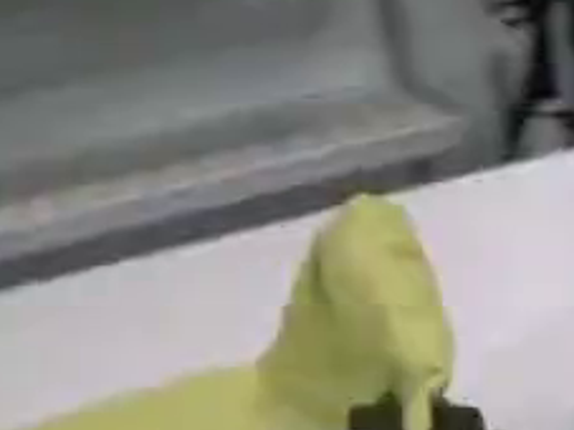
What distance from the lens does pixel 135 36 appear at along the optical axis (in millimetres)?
1348

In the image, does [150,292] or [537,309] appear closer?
[537,309]

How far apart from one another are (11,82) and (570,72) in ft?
2.810

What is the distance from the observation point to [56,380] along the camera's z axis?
0.440m

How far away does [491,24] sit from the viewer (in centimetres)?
94.8

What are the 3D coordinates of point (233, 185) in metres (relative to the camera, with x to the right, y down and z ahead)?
(-0.063, -0.036, 1.047)

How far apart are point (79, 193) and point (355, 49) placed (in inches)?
21.14

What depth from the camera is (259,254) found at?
556mm

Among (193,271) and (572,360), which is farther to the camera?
(193,271)

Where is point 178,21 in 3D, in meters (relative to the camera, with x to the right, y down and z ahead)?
(-0.169, -0.308, 1.352)

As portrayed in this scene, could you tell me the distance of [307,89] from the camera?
4.595ft

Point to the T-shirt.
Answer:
(350, 332)

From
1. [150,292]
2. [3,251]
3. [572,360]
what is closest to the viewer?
[572,360]

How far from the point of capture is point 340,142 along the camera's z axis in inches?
42.34

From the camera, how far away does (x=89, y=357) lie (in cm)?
45.9

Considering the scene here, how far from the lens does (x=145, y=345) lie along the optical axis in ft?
1.502

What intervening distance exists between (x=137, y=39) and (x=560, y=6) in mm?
655

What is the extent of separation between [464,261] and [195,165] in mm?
711
